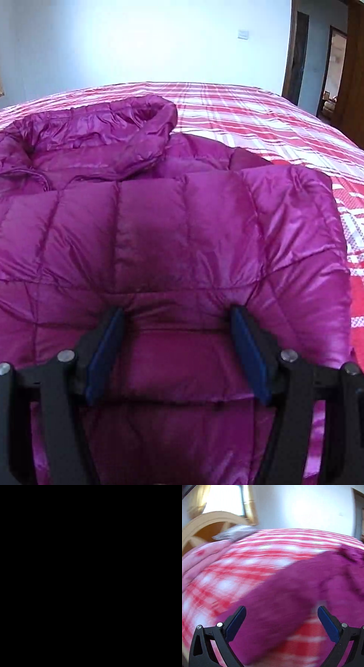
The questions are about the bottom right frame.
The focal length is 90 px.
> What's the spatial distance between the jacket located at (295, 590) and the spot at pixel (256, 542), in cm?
57.6 centimeters
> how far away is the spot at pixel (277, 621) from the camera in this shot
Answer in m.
0.144 meters
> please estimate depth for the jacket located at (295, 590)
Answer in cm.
19.1 centimeters
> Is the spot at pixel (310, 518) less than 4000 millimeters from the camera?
yes
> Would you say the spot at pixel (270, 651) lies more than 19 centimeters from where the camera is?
no
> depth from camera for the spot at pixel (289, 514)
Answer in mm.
1662 millimeters
